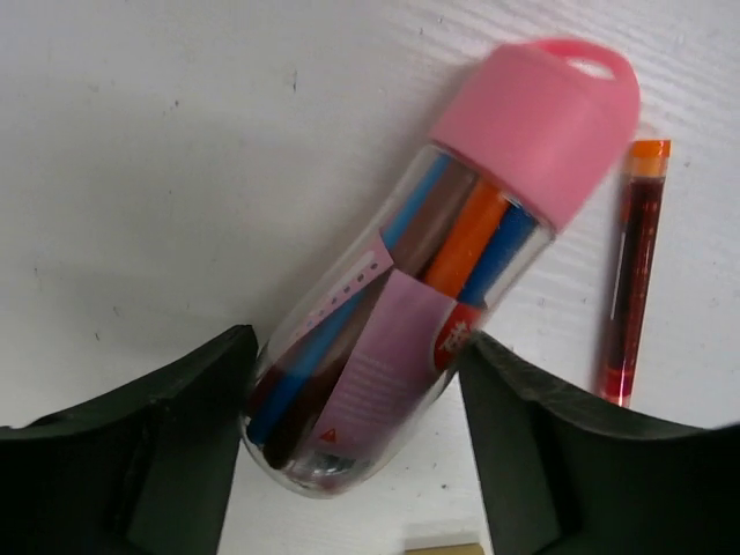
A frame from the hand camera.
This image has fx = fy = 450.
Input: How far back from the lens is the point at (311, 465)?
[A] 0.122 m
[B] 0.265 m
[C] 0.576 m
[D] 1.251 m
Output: A
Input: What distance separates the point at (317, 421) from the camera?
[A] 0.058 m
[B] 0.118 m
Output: B
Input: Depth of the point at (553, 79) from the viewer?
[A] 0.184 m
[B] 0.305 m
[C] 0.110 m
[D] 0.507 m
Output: C
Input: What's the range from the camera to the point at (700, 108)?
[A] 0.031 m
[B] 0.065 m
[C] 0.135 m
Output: C
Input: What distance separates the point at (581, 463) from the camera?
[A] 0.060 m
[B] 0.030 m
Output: A
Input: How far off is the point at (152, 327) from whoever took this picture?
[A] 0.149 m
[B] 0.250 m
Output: A
